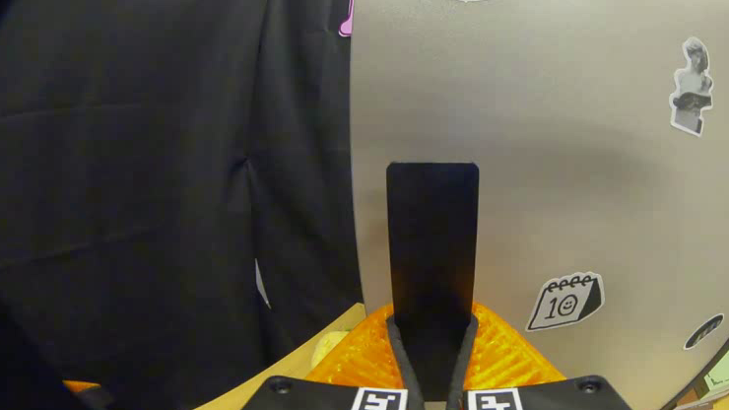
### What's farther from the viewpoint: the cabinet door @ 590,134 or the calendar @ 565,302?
Of the cabinet door @ 590,134 and the calendar @ 565,302, the camera is farther from the calendar.

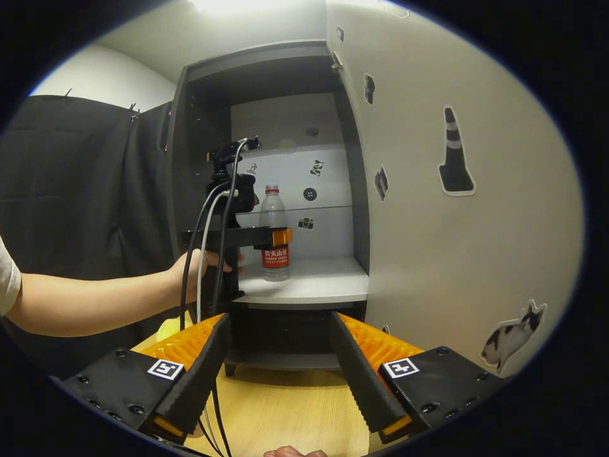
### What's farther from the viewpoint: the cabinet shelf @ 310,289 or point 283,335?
Of the cabinet shelf @ 310,289 and point 283,335, the camera is farther from point 283,335.

